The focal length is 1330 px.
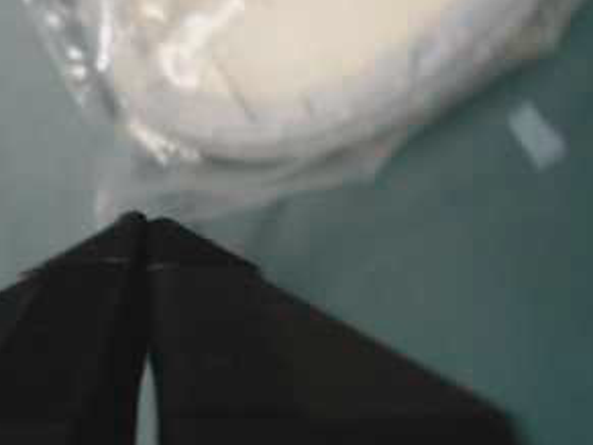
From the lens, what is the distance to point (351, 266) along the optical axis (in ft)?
1.213

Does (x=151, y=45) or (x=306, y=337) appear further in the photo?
(x=151, y=45)

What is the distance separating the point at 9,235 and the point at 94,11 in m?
0.087

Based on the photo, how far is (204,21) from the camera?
0.435m

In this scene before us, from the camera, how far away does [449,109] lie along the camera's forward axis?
0.374 metres

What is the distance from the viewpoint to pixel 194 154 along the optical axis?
416 millimetres

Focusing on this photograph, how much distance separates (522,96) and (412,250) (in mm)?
51

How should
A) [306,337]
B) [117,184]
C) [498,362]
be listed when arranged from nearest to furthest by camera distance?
[306,337]
[498,362]
[117,184]

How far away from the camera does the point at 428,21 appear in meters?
0.382

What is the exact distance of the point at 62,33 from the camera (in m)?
0.474

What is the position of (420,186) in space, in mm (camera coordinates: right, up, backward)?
(34, 10, -369)

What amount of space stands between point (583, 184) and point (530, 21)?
54 millimetres

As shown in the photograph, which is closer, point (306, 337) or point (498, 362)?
point (306, 337)

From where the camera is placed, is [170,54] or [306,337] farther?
[170,54]

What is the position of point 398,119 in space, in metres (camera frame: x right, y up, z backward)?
(0.029, 0.029, -0.379)

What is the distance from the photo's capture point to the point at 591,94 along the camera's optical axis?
0.353 meters

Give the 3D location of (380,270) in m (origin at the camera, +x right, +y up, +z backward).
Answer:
(0.023, -0.013, -0.365)

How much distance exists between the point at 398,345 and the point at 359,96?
0.247 ft

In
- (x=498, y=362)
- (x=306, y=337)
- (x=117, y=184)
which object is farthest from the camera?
(x=117, y=184)

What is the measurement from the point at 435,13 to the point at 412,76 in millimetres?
21

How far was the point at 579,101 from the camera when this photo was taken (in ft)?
1.163

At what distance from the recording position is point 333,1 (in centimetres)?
40.6

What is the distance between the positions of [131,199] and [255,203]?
0.160ft
